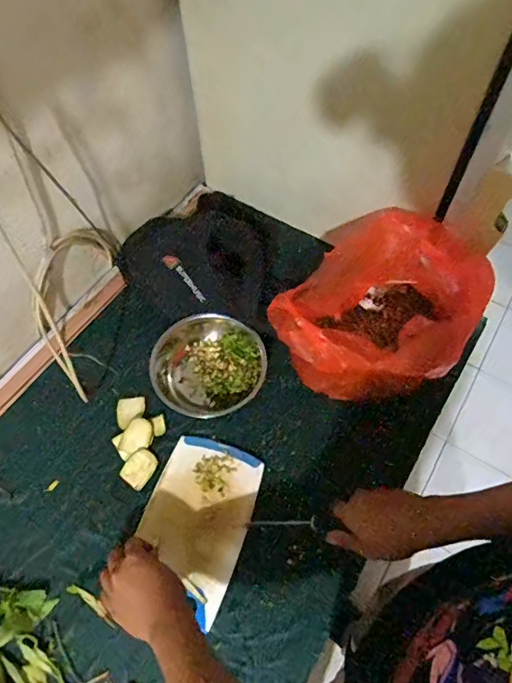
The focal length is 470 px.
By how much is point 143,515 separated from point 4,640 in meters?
0.218

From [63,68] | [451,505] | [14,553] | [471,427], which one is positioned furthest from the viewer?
[471,427]

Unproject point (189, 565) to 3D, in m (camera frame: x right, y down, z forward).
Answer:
(-0.092, 0.307, 0.640)

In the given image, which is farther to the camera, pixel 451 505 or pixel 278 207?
pixel 278 207

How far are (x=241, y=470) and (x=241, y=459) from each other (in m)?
0.016

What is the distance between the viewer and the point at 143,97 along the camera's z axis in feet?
2.810

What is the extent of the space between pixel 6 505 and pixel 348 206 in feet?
2.513

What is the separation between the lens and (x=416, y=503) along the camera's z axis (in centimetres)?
53.9

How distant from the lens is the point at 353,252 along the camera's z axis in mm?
783

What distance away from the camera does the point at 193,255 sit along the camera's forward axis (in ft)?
2.584

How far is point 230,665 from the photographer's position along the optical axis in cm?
58.4

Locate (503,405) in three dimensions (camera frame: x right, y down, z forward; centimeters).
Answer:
(77.2, 19.9, 145.5)

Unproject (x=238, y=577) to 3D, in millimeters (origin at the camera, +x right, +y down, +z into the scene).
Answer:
(-24, 325, 643)

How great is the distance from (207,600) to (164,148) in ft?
2.632

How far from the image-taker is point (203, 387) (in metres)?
0.774

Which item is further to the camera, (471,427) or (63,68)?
(471,427)

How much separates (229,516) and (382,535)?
23.1 cm

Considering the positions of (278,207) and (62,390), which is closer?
(62,390)

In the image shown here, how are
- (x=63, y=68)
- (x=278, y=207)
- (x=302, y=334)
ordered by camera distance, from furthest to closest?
1. (x=278, y=207)
2. (x=63, y=68)
3. (x=302, y=334)

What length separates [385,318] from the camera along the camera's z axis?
0.787 m

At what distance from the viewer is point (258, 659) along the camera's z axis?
1.939ft

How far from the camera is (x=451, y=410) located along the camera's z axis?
5.108 feet

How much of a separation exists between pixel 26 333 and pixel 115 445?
275mm
